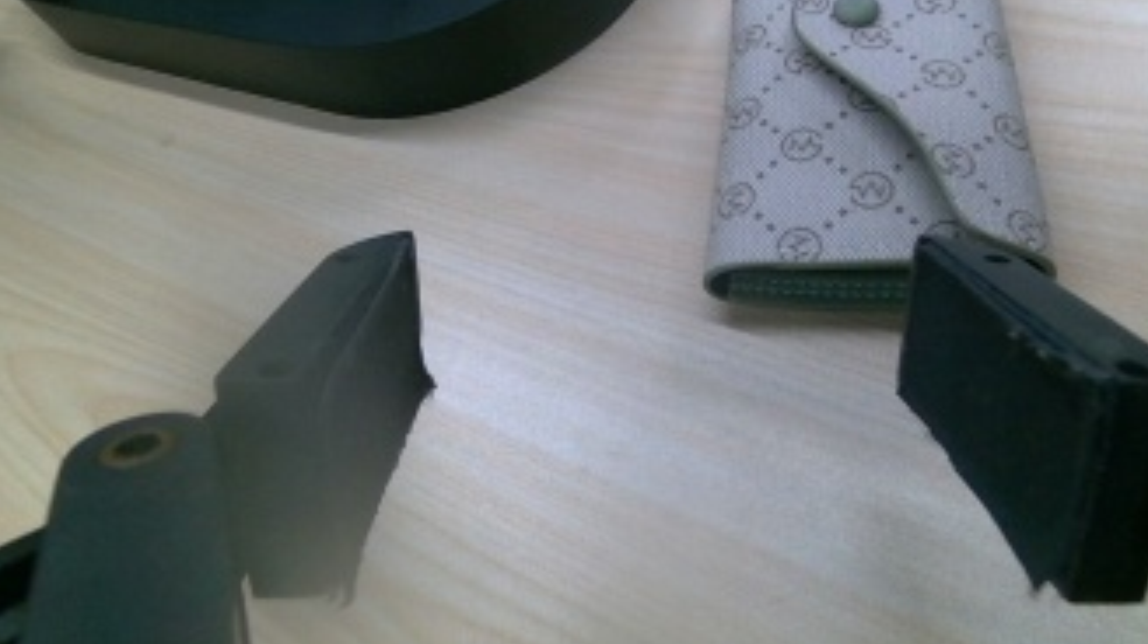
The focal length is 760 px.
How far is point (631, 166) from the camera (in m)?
0.200
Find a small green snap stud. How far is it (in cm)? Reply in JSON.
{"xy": [855, 8], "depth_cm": 17.2}
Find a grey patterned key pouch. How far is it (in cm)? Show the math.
Position in the image: (876, 155)
Edge pixels: (721, 146), (1012, 83)
Size in pixels = √((1012 - 721)² + (146 - 83)²) = 298 px
Physical size ≈ 6.1 cm
Distance = focal length · physical size / size in pixels = 760 · 6.1 / 298 = 15.6 cm
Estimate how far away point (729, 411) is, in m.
0.155
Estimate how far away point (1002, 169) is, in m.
0.143
